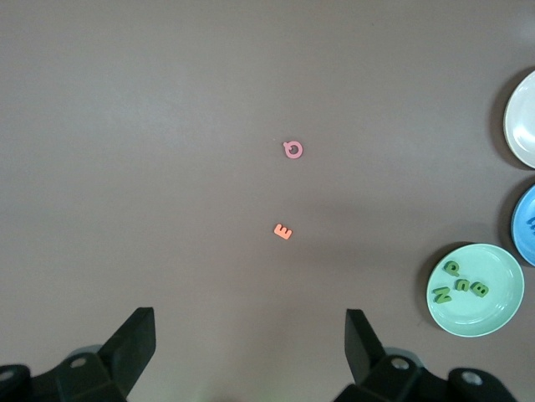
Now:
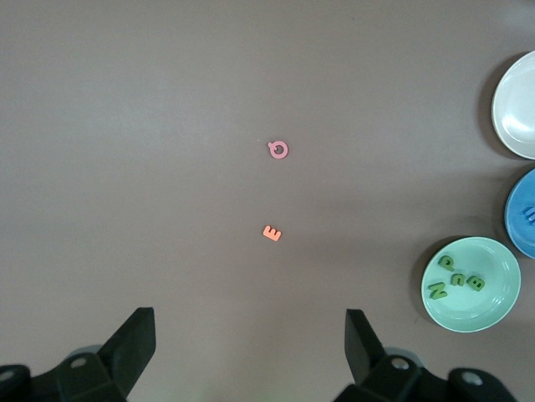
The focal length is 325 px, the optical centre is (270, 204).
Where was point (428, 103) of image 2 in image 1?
[441, 110]
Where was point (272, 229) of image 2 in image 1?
[283, 228]
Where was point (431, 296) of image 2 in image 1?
[436, 300]
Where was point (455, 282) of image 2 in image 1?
[459, 287]
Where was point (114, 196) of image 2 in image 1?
[128, 188]
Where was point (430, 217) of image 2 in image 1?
[439, 222]
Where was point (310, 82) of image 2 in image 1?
[327, 85]
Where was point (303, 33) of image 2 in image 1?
[323, 36]
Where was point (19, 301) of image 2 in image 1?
[29, 288]
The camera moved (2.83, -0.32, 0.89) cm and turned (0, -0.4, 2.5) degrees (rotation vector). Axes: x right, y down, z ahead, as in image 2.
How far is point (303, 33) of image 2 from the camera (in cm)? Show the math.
In image 1: (323, 36)
Lens distortion: small
Corrected for the turn = (323, 36) rotated by (0, 0.4, -2.5) degrees = (318, 34)
Shift in x = 318 - 303 = 15 px
Pixels from centre = 318 - 270 = 48 px
Depth = (focal length * move right - pixels from centre * move ahead) / shift = (325 * 2.83 - 48 * 0.89) / 15 = (919.75 - 42.72) / 15 = 877.03 / 15 = 58.5 cm
